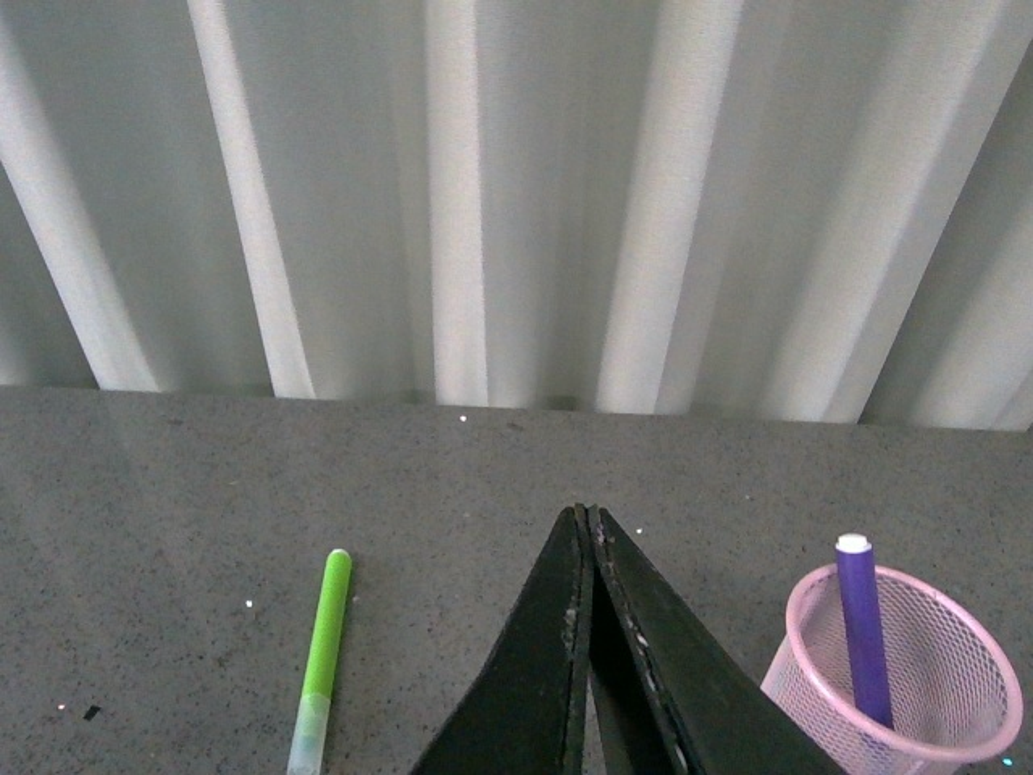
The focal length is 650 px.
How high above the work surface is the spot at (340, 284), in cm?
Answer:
11 cm
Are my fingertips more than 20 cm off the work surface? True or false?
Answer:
true
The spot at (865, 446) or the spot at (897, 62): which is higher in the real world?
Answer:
the spot at (897, 62)
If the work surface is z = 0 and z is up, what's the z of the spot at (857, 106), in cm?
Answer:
26 cm
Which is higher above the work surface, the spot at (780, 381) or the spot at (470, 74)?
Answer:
the spot at (470, 74)
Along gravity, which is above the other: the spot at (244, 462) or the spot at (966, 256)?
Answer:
the spot at (966, 256)
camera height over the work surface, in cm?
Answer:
33 cm
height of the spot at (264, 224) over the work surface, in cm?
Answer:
17 cm
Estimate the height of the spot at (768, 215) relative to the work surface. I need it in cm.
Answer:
17 cm
